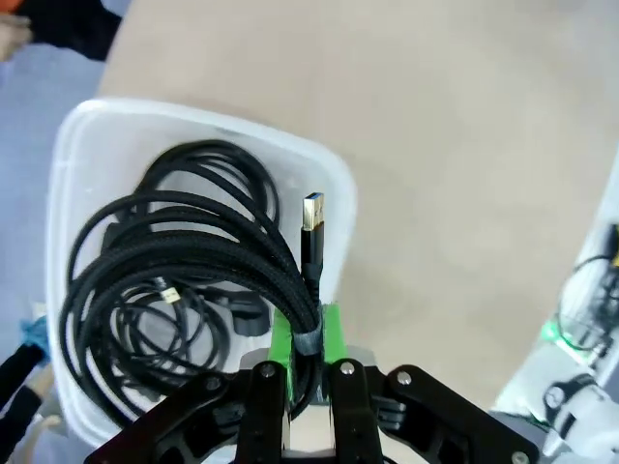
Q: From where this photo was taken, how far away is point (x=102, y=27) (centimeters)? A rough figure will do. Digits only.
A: 57
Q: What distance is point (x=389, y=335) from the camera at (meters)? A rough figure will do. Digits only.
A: 0.38
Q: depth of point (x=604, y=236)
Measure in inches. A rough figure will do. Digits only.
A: 21
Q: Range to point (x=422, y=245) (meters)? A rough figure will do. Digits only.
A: 0.35
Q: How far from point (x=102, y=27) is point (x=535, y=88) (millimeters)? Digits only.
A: 804
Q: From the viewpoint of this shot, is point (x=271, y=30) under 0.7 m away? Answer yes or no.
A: Yes.
